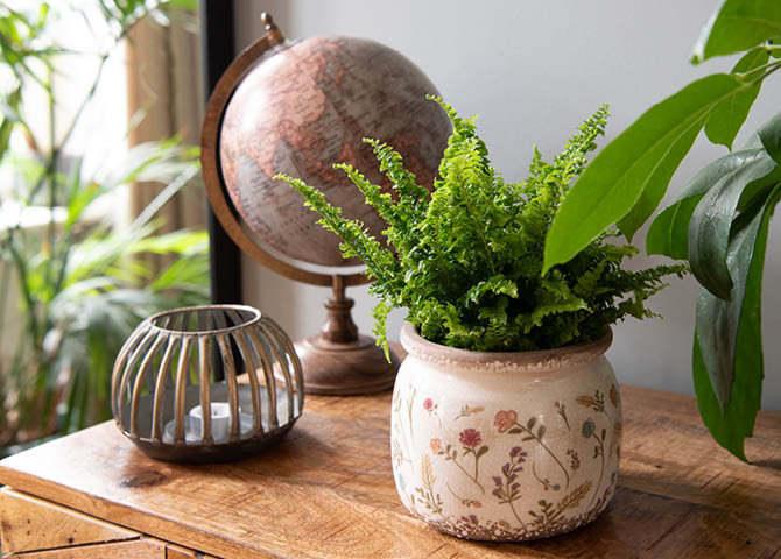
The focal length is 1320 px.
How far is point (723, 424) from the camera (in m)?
1.047
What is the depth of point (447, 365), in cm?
94.9
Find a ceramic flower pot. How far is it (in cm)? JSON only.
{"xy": [505, 438], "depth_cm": 93.4}
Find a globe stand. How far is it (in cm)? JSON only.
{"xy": [344, 353], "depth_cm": 131.0}
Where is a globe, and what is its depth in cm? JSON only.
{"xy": [324, 133], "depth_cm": 121.5}
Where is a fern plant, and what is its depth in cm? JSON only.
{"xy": [487, 248], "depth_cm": 94.0}
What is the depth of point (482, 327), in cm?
94.0
